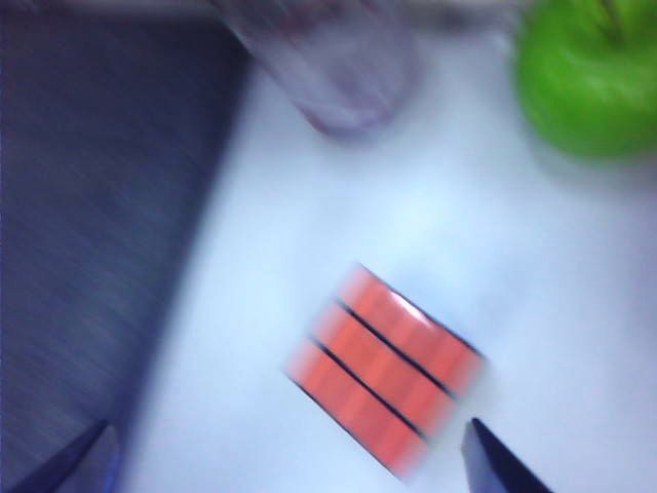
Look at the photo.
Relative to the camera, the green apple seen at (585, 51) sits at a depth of 7.2 inches.
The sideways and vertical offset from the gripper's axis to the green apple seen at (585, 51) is 4.1 inches to the right and 2.0 inches up.
